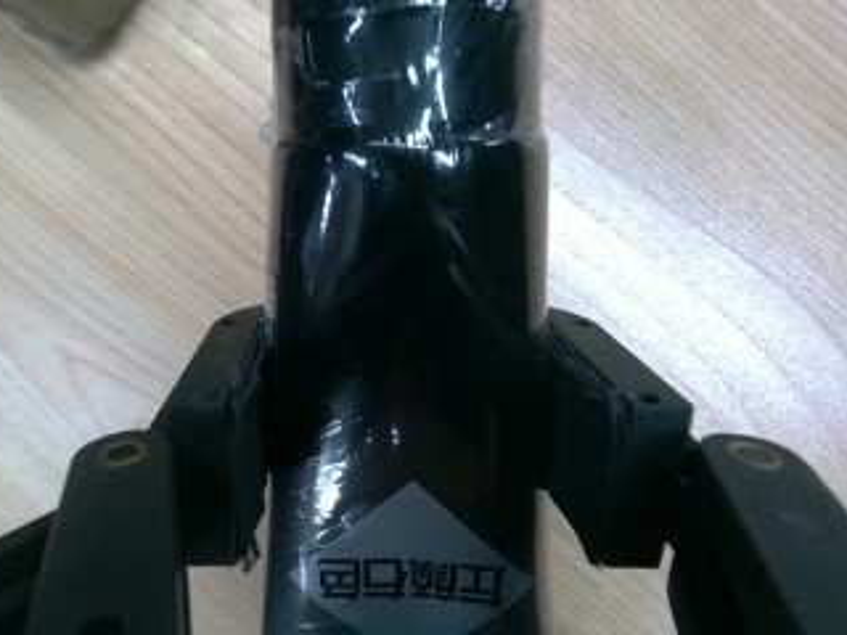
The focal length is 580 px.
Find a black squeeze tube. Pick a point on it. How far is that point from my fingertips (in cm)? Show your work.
Where the fingertips would meet: at (396, 350), depth ≈ 11.2 cm
Black squeeze tube: at (408, 308), depth ≈ 7.7 cm
Ahead = object depth - fingertip depth = 7.7 - 11.2 = -3.5 cm
Right of the fingertips ≈ -0.1 cm
Down from the fingertips ≈ -0.8 cm
Straight-line distance = sqrt(ahead^2 + right^2 + down^2) = sqrt((-3.5)^2 + (-0.1)^2 + (-0.8)^2) = 3.6 cm
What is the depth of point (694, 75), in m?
0.141
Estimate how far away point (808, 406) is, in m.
0.140
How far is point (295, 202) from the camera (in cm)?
7.9
